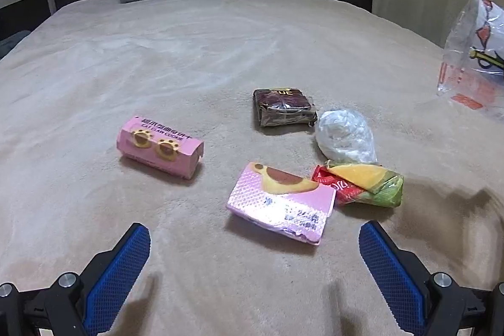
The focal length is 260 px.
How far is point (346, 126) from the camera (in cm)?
20.7
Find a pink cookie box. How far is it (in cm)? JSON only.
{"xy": [159, 146], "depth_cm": 17.8}
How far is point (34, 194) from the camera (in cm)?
15.6
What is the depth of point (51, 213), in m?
0.145
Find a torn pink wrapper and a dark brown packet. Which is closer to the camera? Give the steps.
Torn pink wrapper: pixel (280, 205), depth: about 15.5 cm
Dark brown packet: pixel (282, 108), depth: about 23.5 cm
Depths: 15.5 < 23.5
Closer: torn pink wrapper
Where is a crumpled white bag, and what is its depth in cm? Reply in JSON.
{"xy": [346, 135], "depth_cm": 20.7}
